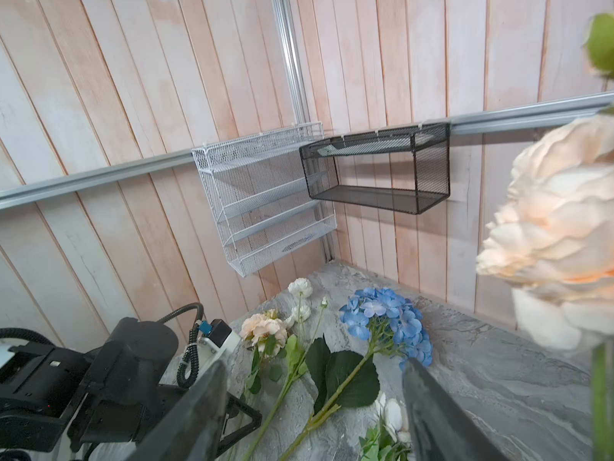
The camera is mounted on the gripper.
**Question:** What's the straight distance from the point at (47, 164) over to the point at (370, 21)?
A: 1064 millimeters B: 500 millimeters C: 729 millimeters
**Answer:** C

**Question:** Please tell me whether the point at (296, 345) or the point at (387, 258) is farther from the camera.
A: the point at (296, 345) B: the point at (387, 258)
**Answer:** B

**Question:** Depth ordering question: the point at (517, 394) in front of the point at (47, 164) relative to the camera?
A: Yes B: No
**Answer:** A

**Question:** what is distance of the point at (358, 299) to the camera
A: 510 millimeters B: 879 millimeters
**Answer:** A

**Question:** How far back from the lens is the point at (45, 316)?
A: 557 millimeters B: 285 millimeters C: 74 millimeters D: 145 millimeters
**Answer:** A

